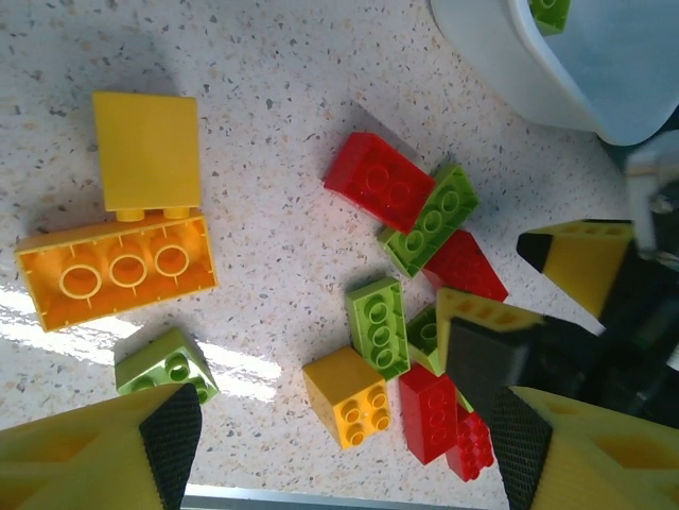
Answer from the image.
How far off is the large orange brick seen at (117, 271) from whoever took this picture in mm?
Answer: 155
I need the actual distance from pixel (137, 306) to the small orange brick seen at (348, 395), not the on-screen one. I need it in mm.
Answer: 109
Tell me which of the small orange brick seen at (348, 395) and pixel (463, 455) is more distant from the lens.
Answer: pixel (463, 455)
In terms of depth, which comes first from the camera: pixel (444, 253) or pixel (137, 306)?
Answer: pixel (137, 306)
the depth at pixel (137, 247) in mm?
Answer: 157
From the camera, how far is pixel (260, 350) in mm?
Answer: 218
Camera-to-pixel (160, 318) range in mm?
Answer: 188
